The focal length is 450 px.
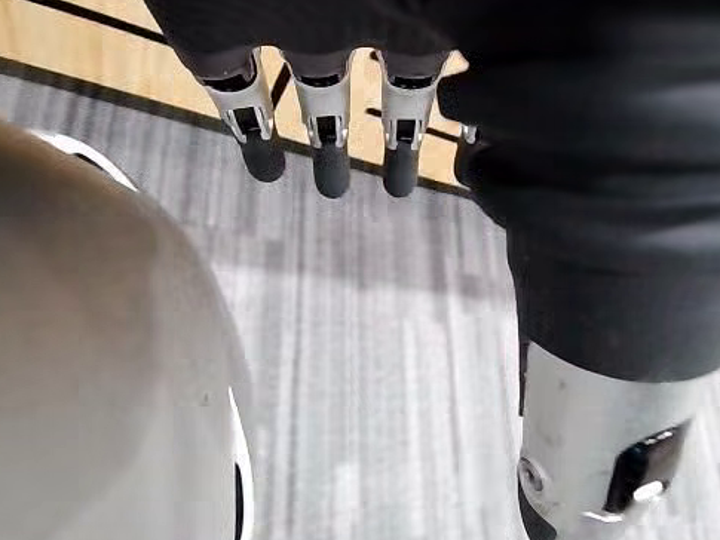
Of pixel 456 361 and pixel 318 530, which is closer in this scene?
pixel 318 530

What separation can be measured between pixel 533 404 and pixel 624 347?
0.083 feet

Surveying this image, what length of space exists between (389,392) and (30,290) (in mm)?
689

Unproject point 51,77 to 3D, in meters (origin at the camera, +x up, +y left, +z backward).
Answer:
(0.281, 0.453, -0.704)

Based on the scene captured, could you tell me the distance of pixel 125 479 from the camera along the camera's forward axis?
0.136m

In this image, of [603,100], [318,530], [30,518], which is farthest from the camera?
[318,530]

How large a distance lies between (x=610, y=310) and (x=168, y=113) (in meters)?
0.814

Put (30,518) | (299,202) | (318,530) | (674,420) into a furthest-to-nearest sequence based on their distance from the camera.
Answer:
(299,202) > (318,530) > (30,518) > (674,420)

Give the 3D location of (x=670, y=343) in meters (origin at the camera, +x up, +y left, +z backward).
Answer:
(-0.011, -0.048, -0.068)

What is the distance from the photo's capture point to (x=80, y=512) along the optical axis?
0.120 m

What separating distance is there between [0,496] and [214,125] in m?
0.763

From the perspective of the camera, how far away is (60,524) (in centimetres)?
11.4

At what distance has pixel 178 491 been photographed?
158mm

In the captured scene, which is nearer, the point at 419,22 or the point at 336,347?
the point at 419,22

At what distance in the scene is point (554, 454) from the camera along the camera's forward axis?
0.292 feet

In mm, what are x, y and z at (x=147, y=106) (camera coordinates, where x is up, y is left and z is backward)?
(257, 334, -748)

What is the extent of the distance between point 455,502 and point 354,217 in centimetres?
53.6

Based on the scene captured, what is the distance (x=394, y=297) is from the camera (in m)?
0.830

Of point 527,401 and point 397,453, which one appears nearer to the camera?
point 527,401

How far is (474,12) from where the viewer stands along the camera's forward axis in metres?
0.058

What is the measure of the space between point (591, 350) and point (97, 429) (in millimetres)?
133

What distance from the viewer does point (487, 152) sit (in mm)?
72

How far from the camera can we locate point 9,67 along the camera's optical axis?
685mm
